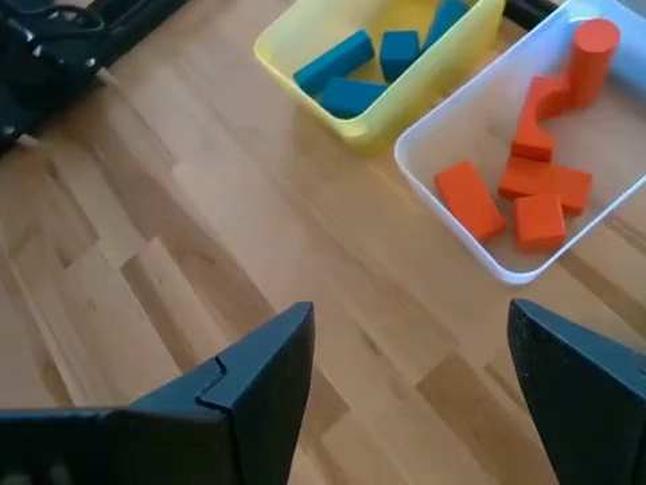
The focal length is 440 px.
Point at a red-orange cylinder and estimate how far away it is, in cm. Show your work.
Position in the image: (598, 33)
Endpoints: (570, 57), (609, 70)
Span in the image = √((609 - 570)² + (70 - 57)²) = 41 px
Real span ≈ 3.0 cm
Depth = focal length × real span / span in the image = 440 × 3.0 / 41 = 32.2 cm
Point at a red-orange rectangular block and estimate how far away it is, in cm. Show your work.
Position in the image: (541, 228)
Endpoints: (537, 194), (542, 249)
Span in the image = √((542 - 537)² + (249 - 194)²) = 55 px
Real span ≈ 3.8 cm
Depth = focal length × real span / span in the image = 440 × 3.8 / 55 = 30.4 cm
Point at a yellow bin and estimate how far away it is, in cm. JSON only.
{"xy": [314, 26], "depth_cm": 37.6}
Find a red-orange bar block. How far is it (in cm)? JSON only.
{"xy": [547, 100], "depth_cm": 32.7}
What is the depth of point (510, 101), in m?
0.352
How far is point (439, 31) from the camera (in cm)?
35.8
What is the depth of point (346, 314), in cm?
33.6
